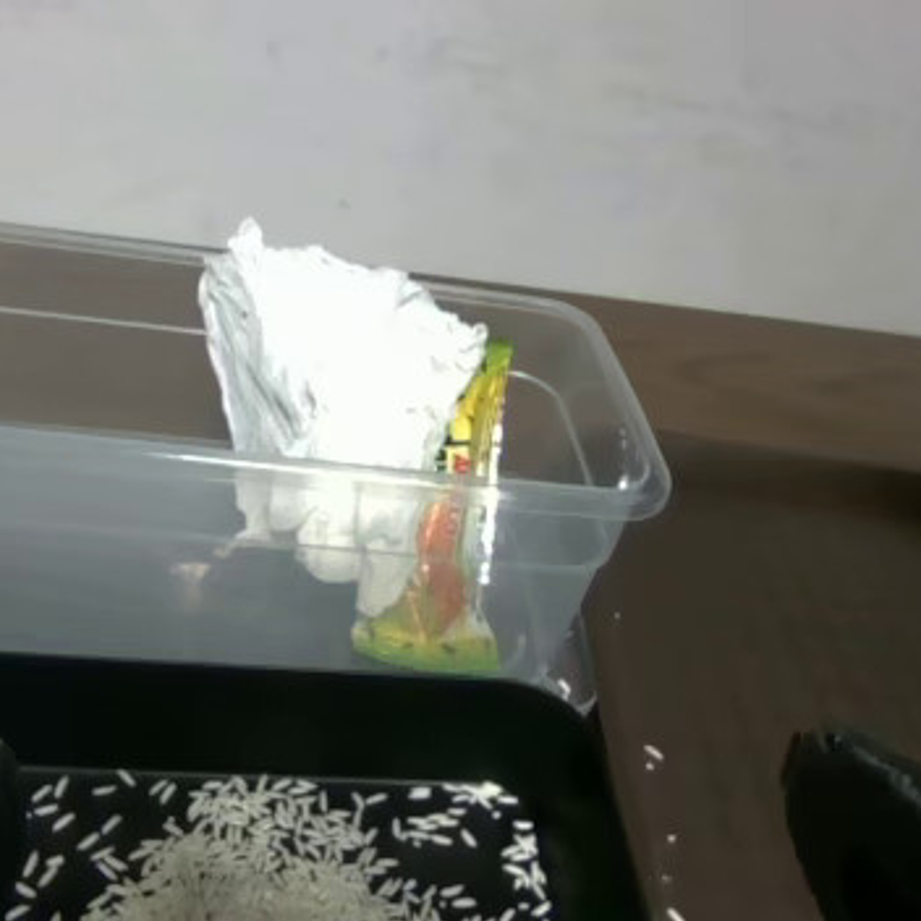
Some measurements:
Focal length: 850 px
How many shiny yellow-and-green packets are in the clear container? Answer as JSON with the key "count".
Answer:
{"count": 1}
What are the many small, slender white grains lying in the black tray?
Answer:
Grains of rice
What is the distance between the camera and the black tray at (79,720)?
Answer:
25 centimetres.
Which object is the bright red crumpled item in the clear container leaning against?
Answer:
The crumpled item is white, not red; it's against a shiny packet
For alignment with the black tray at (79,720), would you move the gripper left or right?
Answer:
Left.
